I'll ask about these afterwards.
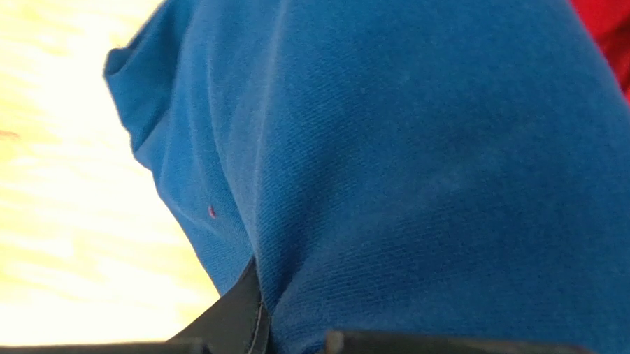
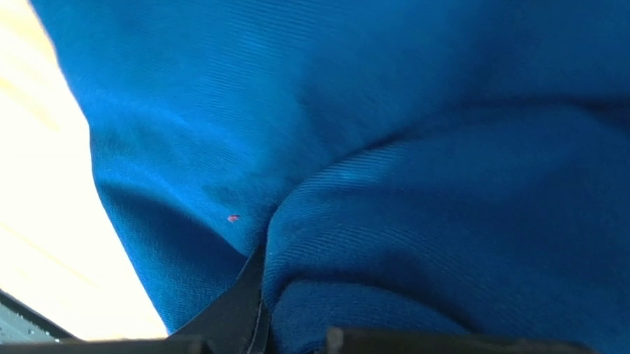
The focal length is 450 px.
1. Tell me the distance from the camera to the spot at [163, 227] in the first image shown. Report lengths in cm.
28.9 centimetres
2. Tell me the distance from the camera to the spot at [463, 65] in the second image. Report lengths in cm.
11.1 centimetres
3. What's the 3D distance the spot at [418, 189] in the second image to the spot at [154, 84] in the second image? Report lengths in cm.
9.3 centimetres
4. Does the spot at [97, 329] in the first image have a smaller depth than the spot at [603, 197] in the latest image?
no
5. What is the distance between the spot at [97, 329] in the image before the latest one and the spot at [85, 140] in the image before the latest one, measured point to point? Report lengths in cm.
15.8 centimetres
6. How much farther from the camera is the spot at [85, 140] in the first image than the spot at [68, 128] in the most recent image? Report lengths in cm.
7.1 centimetres
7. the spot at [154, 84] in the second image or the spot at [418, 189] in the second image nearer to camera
the spot at [418, 189] in the second image
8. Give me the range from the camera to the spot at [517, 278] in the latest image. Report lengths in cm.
8.7 centimetres
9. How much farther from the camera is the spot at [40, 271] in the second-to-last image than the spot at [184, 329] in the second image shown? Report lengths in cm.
23.9 centimetres
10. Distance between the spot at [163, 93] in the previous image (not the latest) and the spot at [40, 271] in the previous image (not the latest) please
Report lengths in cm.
18.7 centimetres
